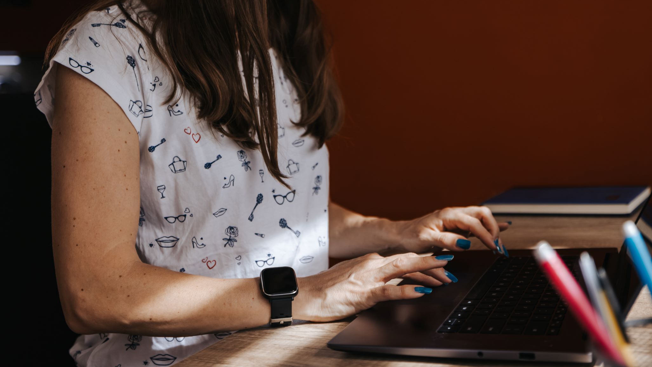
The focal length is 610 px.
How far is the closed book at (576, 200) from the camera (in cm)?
137.5
